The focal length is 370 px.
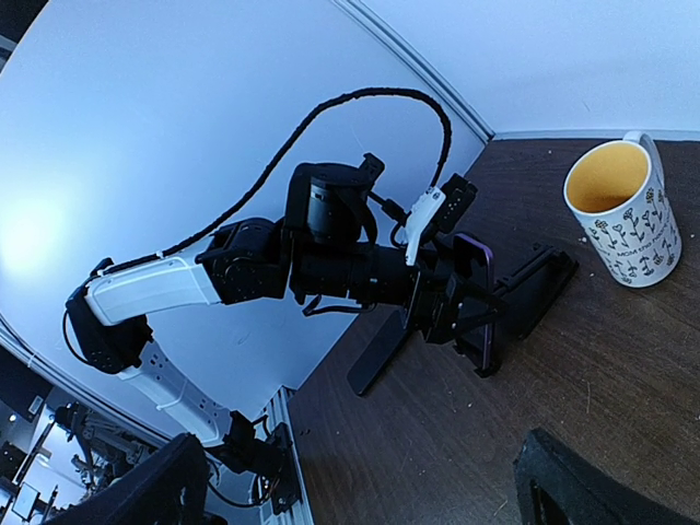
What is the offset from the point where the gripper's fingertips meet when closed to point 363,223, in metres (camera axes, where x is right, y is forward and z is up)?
(0.006, 0.236, 0.086)

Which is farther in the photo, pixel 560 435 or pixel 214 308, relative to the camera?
pixel 214 308

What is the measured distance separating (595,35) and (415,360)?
0.50 metres

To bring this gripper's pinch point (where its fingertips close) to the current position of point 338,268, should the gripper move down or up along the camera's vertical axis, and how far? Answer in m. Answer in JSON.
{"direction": "up", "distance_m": 0.047}

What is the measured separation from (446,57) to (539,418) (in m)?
0.63

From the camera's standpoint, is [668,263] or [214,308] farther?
[214,308]

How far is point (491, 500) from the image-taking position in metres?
0.29

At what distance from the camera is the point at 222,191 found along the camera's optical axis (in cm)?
65.8

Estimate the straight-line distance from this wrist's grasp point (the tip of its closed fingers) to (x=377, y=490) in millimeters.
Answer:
390

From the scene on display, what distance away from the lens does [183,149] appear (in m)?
0.62

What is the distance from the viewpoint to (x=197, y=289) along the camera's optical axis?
13.57 inches

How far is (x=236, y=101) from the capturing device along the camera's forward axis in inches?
24.50

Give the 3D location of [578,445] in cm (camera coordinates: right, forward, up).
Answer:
(19.6, 25.8, -16.3)

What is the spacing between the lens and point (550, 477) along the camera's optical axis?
0.07m

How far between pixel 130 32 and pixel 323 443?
82.0 centimetres

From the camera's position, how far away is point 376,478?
420 millimetres

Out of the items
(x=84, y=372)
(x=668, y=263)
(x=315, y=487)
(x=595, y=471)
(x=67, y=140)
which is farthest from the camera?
(x=84, y=372)

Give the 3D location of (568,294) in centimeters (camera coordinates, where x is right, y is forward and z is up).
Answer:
(23.7, 36.7, -3.9)

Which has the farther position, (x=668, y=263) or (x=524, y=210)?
(x=524, y=210)

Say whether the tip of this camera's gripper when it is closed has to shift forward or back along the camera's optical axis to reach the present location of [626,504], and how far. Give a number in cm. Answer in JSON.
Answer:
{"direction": "back", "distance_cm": 4.4}

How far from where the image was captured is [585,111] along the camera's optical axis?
1.530 ft

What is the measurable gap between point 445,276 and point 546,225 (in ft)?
0.73

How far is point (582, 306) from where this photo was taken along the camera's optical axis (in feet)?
1.12

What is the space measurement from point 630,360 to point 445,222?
0.22m

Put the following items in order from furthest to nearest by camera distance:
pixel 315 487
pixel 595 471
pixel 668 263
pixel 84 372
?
pixel 84 372, pixel 315 487, pixel 668 263, pixel 595 471

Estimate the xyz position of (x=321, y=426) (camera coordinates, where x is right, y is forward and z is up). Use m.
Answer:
(-0.059, 0.591, -0.284)

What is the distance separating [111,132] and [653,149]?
817 mm
